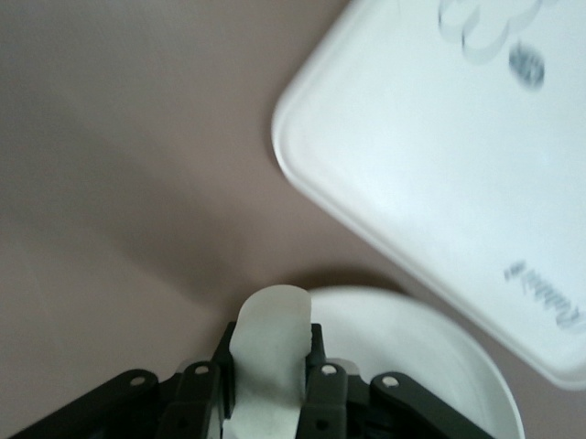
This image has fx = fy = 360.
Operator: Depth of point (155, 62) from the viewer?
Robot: 7.5 inches
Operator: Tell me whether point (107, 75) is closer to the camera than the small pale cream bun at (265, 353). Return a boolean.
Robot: False
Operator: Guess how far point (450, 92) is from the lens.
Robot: 8.2 inches
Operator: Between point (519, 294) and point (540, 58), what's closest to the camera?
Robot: Point (540, 58)
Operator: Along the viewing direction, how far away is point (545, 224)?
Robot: 9.2 inches
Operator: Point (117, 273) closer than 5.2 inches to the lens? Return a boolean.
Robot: False
